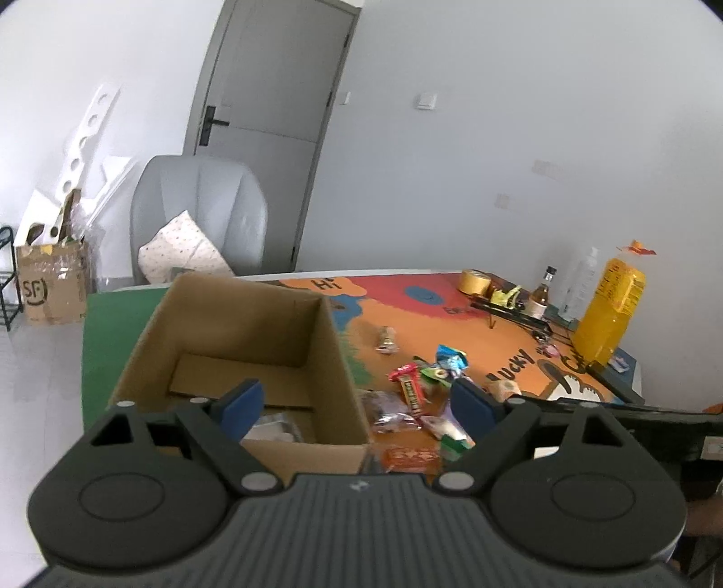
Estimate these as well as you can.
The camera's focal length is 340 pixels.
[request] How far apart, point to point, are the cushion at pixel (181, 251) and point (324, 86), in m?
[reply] 1.565 meters
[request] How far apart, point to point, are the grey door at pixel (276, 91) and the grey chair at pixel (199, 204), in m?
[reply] 1.153 meters
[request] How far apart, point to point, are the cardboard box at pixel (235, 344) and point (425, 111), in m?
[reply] 1.471 meters
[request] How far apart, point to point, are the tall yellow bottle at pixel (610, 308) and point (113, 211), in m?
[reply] 2.101 meters
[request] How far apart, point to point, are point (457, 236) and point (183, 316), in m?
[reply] 1.206 meters
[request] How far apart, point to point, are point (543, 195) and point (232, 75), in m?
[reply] 1.705 meters
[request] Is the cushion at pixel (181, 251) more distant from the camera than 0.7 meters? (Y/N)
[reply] Y
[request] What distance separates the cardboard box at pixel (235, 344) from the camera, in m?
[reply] 0.353 meters
